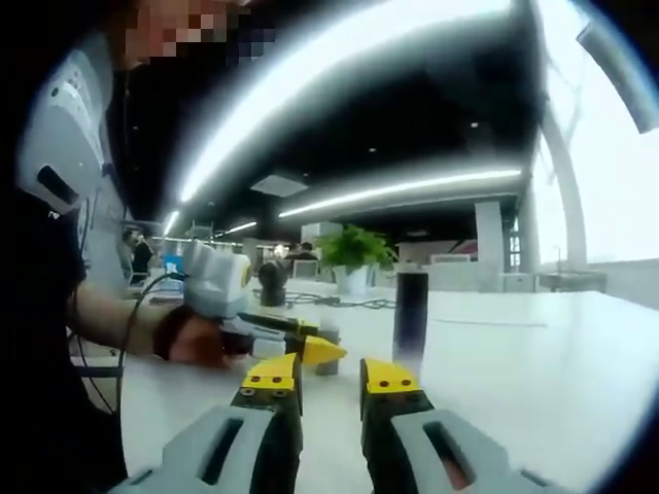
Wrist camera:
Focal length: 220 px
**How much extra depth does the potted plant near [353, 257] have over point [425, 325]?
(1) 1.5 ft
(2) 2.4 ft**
2

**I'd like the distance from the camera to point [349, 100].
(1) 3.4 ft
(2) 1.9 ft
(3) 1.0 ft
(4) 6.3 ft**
4

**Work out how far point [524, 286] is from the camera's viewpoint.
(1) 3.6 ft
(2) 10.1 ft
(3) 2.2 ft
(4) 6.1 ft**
4

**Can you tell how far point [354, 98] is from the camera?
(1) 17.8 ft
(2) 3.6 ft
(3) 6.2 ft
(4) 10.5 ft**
3

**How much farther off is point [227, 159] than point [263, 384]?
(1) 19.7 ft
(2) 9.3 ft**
2

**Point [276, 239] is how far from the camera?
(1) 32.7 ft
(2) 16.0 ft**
2

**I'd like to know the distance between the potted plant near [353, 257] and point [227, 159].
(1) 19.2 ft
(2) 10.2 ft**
2

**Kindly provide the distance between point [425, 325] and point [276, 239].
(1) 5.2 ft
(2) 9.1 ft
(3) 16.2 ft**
3

